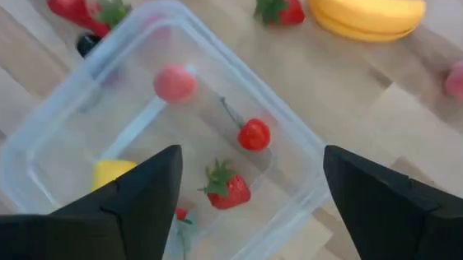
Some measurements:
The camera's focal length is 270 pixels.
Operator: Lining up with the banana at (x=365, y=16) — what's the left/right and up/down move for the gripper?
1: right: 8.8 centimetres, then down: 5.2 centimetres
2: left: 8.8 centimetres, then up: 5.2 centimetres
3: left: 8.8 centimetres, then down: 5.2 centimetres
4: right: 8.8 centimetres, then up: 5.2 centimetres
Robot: 4: right: 8.8 centimetres, then up: 5.2 centimetres
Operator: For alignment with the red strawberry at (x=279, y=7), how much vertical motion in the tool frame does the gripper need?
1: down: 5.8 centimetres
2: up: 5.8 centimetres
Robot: 2: up: 5.8 centimetres
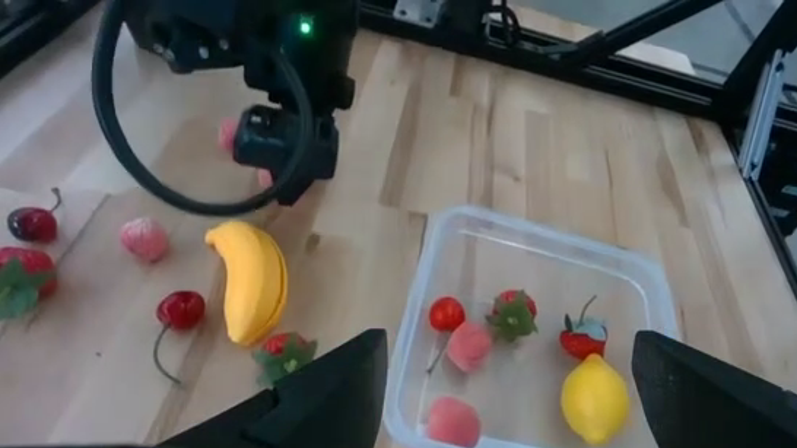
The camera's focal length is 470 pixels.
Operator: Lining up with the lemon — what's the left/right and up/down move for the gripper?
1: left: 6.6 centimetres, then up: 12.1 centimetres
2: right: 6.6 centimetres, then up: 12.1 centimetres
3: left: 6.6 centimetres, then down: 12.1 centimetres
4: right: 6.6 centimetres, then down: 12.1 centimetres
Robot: 4: right: 6.6 centimetres, then down: 12.1 centimetres
